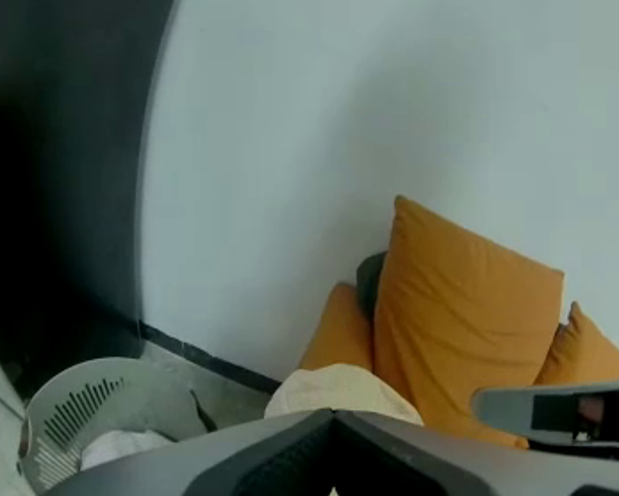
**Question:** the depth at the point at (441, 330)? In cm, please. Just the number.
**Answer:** 33.9

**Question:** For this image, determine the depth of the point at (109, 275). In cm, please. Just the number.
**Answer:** 54.3

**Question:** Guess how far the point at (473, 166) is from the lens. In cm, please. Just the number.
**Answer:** 44.2

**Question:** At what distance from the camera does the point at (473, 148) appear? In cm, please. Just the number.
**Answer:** 43.2

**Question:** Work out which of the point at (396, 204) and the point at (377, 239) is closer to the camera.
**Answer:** point at (396, 204)

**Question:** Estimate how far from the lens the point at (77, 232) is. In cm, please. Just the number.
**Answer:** 41.8

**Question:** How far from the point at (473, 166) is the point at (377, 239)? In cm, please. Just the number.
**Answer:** 22.8

